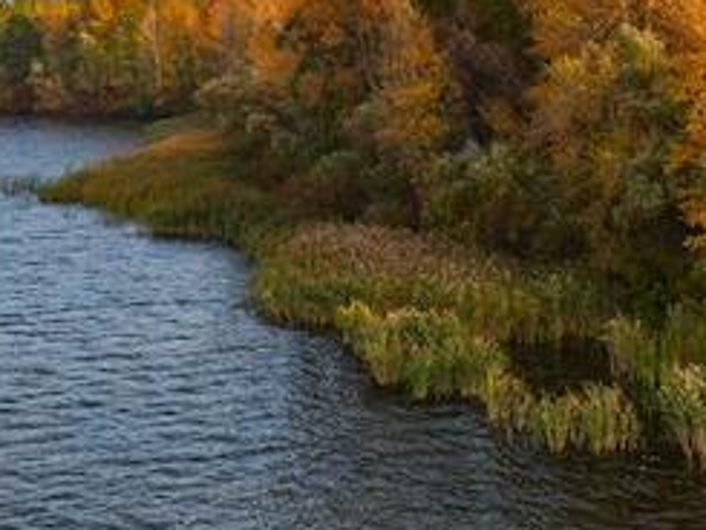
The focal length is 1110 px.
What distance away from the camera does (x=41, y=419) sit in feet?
116

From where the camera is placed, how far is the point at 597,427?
103ft

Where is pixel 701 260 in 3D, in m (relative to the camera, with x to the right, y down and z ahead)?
(12.78, -0.17, 40.26)

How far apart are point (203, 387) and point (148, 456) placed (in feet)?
20.8

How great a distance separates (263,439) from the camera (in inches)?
1319

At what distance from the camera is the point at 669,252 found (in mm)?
43661

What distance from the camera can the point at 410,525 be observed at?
27.5 meters

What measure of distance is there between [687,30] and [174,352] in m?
22.5

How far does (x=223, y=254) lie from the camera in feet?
200

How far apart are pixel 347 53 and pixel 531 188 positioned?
28.5 m

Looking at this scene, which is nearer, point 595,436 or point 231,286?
point 595,436

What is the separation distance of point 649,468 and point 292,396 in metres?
12.4

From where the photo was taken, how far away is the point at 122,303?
163ft

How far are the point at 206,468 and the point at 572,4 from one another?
2975cm

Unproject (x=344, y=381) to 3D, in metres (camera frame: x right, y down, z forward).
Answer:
(-0.26, 3.96, 38.73)

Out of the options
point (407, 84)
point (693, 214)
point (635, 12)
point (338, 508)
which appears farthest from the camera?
point (407, 84)

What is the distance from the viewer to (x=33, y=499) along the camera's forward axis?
2929 centimetres

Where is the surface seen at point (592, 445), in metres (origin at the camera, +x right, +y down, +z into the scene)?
(6.72, 5.01, 31.35)

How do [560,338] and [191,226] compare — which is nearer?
[560,338]

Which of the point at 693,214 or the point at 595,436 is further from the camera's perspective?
the point at 693,214

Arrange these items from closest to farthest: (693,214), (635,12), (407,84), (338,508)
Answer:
(338,508), (693,214), (635,12), (407,84)

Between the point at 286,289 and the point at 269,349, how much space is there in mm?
5683

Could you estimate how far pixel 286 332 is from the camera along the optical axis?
4487 cm
